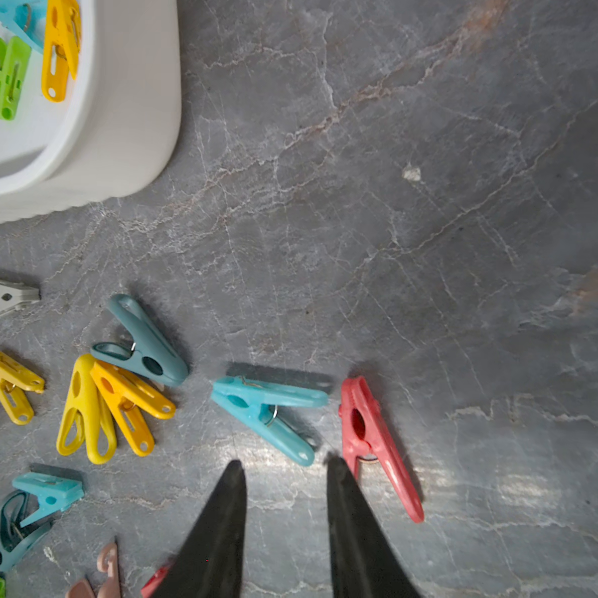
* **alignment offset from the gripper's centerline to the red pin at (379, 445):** 4 cm to the right / 2 cm down
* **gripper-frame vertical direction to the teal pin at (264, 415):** down
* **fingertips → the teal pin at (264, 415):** 6 cm
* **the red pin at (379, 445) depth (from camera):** 13 cm
